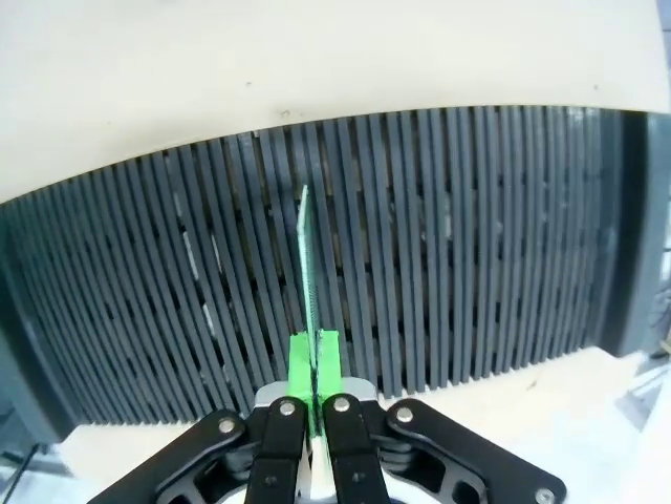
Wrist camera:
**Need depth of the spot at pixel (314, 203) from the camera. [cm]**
19.3 cm

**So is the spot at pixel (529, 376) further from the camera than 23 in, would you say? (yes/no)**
no

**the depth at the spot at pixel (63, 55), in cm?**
16.4 cm

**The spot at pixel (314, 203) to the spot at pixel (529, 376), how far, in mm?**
228 mm

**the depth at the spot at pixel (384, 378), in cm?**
23.4 cm

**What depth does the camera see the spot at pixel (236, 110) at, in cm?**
19.1 cm

